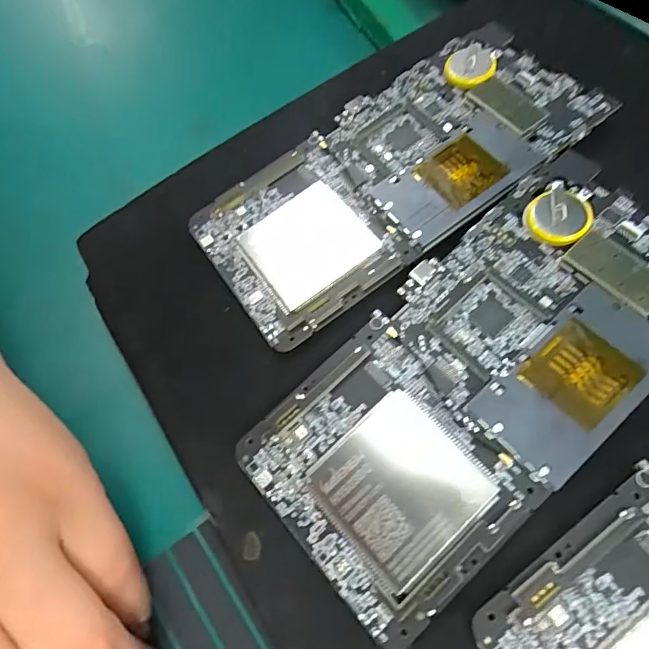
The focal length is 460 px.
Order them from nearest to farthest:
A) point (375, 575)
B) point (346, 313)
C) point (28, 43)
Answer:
point (375, 575) → point (346, 313) → point (28, 43)

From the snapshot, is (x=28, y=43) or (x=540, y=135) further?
(x=28, y=43)

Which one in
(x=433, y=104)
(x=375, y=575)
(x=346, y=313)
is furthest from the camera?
(x=433, y=104)

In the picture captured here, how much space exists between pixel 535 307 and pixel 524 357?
0.018 meters

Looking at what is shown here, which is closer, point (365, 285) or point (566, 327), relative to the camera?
point (566, 327)

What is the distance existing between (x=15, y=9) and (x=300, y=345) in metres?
0.702

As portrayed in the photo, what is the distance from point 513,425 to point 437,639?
0.201 feet

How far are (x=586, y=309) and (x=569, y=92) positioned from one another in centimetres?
9.3

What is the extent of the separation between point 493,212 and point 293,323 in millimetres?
79

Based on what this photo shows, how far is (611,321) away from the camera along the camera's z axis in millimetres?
138

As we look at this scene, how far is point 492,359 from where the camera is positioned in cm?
14.4

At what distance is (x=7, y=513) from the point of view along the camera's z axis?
0.400 feet

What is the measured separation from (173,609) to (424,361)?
0.421ft

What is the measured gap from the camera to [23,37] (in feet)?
2.003

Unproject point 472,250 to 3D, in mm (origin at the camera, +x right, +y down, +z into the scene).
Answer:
(51, -25, 158)

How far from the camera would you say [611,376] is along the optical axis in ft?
0.439

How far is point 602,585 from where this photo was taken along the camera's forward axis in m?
0.119

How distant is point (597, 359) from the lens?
0.445 ft

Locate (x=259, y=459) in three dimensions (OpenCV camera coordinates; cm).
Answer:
(-2.0, 4.2, 14.4)

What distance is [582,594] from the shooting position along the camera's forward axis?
0.119 m

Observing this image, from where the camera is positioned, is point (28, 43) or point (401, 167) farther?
point (28, 43)

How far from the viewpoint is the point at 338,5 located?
305 millimetres

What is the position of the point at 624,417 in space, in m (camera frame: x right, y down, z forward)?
(0.085, 0.026, 0.131)
